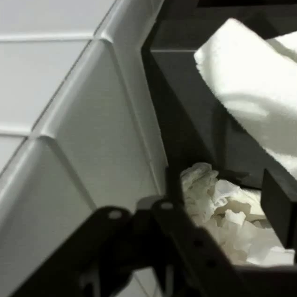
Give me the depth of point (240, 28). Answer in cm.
19.5 cm.

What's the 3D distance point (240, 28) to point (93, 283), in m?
0.159 m.

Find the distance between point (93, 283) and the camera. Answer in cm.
10.1 cm.

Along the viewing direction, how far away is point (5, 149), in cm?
14.8 cm.

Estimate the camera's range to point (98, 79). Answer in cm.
18.7 cm.

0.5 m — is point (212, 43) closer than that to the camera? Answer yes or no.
Yes.

